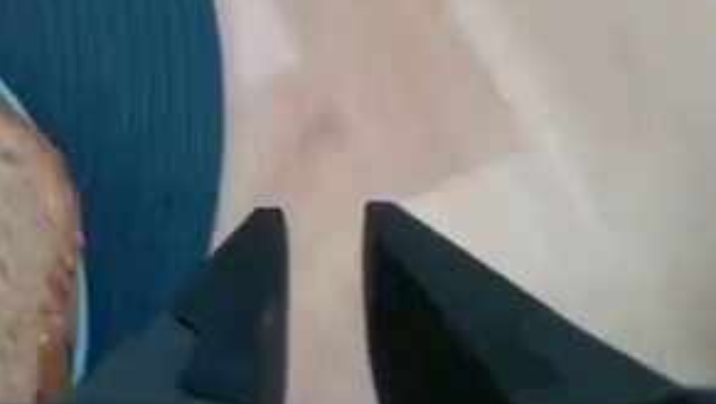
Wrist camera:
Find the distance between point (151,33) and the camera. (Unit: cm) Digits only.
21.3
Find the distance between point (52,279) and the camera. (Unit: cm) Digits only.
16.1
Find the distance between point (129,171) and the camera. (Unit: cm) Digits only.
19.8
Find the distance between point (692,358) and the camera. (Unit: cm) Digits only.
21.2
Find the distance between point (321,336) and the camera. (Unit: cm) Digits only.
19.7
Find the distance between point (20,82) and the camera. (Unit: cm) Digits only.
20.1
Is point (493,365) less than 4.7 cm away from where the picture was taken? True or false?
false
